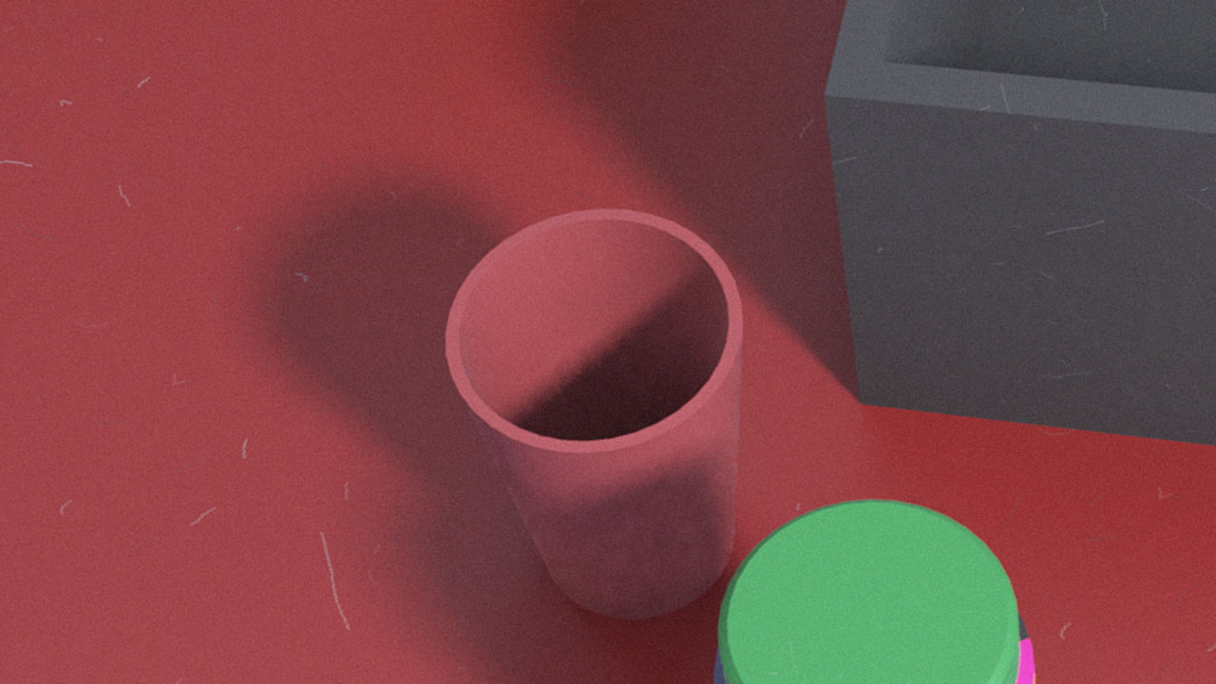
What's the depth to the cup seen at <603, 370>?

0.867 m.

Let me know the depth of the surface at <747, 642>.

0.714 m.

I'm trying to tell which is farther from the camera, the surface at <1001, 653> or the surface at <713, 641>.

The surface at <713, 641>.

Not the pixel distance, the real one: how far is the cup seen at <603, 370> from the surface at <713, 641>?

0.069 m.

